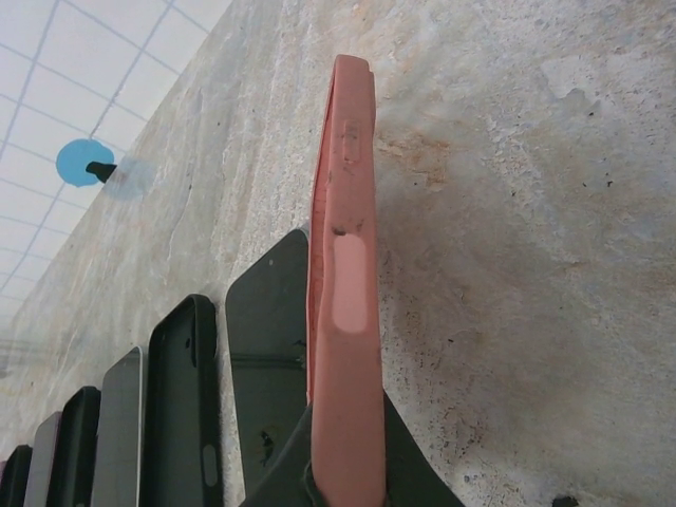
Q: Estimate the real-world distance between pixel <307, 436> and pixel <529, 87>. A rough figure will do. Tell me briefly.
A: Straight line: 0.14 m.
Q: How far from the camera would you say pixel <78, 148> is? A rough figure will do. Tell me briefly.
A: About 0.51 m.
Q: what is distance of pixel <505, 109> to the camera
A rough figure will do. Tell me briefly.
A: Roughly 0.15 m from the viewpoint.
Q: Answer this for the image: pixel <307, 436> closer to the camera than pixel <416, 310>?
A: Yes.
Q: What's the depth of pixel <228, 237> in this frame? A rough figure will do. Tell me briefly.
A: About 0.26 m from the camera.
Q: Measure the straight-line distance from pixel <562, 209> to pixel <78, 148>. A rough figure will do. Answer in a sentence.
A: That's roughly 0.56 m.
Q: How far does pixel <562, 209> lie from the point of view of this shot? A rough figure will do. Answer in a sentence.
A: Its depth is about 0.12 m.
